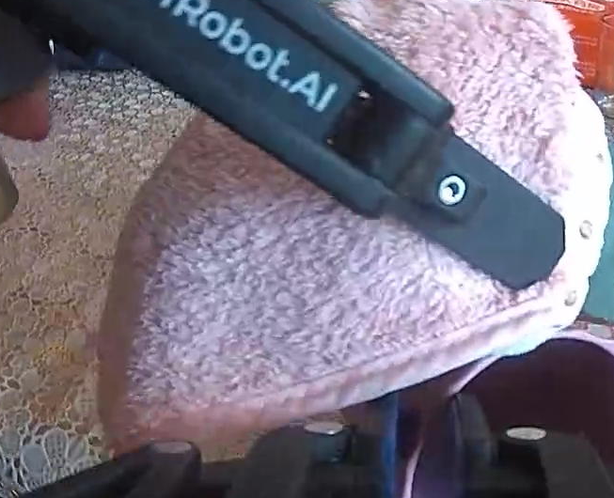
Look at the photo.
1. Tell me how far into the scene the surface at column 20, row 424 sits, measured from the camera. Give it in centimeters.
about 27.6 cm
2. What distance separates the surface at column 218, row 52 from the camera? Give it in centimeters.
about 8.4 cm
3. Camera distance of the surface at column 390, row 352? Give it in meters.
about 0.126 m
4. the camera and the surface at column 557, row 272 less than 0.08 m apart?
no
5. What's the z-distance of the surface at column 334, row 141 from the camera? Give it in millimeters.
about 93 mm
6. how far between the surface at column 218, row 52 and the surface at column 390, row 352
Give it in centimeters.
about 6.6 cm
